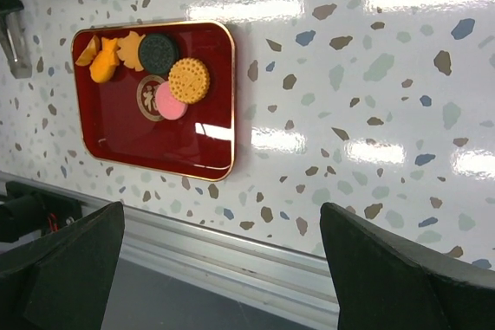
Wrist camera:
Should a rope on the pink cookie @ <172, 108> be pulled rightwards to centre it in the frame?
yes
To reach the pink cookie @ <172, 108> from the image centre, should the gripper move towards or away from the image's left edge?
towards
